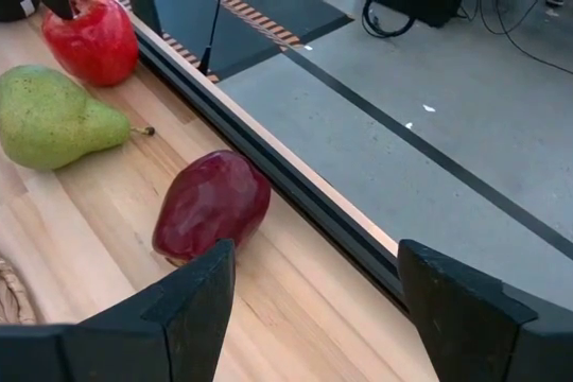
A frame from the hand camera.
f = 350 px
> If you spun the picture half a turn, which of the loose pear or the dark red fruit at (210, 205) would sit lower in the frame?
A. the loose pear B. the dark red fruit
A. the loose pear
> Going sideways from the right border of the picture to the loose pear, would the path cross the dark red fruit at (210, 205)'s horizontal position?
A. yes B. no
A. yes
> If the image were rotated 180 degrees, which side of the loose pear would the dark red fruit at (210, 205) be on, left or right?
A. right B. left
B. left
